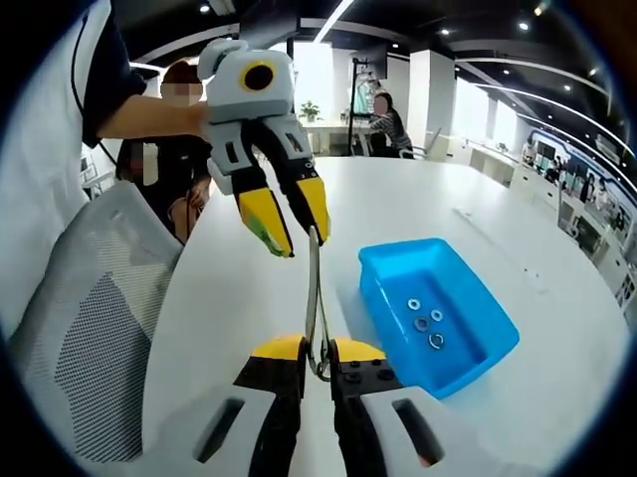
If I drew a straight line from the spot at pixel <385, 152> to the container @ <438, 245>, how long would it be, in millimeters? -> Close to 2234 mm.
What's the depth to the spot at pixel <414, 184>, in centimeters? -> Around 55.4 cm.
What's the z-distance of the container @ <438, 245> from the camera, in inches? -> It's about 9.5 in away.
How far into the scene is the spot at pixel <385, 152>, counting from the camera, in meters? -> Roughly 2.134 m from the viewpoint.
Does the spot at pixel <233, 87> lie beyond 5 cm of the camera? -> yes
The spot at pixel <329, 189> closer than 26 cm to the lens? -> no
